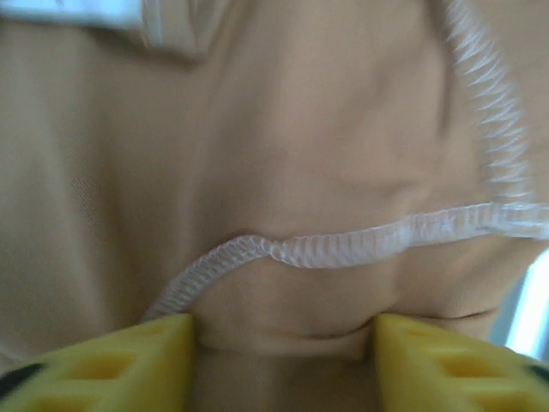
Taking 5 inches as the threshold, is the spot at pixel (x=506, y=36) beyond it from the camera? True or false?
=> False
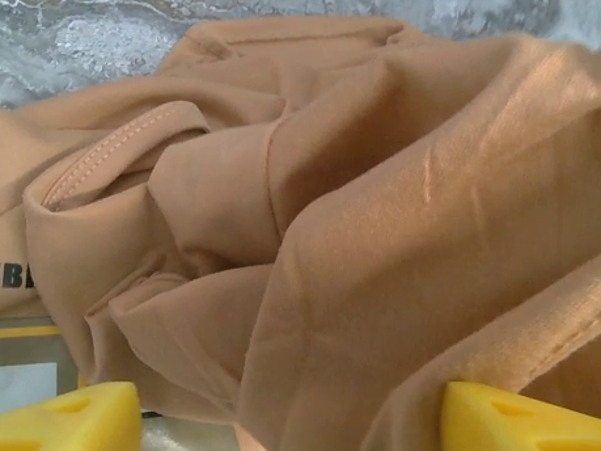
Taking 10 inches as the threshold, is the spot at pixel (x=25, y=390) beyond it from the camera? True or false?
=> False
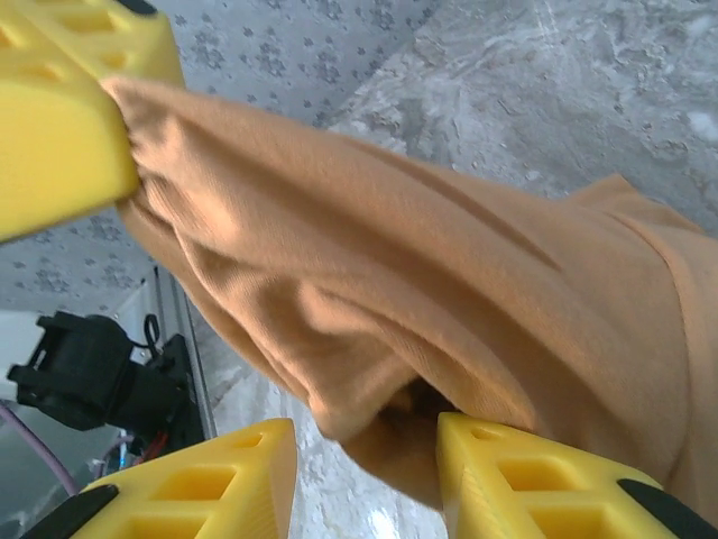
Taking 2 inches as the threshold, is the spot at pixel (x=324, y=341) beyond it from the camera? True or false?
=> True
